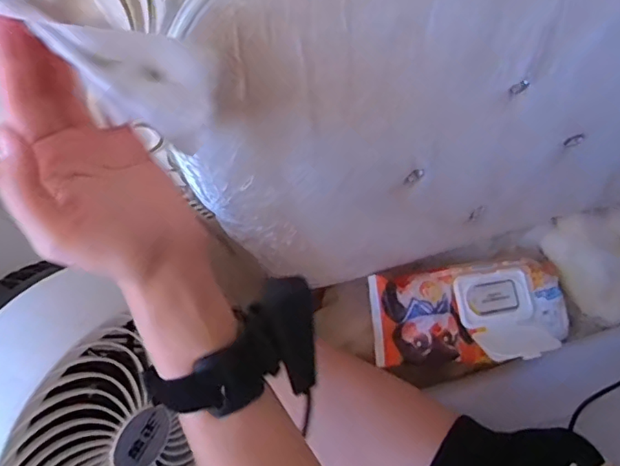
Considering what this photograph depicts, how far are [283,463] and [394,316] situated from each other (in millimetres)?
347

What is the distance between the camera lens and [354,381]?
21.46 inches

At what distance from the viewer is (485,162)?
0.58 m

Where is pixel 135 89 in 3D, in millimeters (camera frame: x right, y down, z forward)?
(-91, -75, 272)

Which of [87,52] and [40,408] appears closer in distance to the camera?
[87,52]

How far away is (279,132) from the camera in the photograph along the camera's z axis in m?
0.40

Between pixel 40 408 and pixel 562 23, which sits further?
pixel 562 23

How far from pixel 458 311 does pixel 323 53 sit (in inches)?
15.33

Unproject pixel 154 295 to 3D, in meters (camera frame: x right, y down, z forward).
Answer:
(-0.079, 0.032, 0.264)

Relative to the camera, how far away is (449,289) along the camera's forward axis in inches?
25.04

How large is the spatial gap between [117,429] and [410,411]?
0.30 m

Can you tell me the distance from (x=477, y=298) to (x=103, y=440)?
45.0 cm

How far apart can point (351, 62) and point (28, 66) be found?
0.21m

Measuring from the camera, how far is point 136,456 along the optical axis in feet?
1.30

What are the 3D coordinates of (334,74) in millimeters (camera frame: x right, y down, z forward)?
(17, -115, 376)

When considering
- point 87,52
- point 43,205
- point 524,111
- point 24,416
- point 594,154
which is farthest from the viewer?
point 594,154

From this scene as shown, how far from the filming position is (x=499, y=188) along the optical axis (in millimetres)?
623

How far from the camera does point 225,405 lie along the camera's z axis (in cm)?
28.2

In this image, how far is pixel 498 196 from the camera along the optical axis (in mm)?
633

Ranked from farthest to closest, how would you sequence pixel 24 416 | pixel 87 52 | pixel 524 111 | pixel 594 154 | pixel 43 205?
1. pixel 594 154
2. pixel 524 111
3. pixel 24 416
4. pixel 87 52
5. pixel 43 205

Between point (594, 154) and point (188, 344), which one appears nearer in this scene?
point (188, 344)

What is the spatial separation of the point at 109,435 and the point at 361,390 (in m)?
0.26

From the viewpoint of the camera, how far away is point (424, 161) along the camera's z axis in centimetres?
52.4
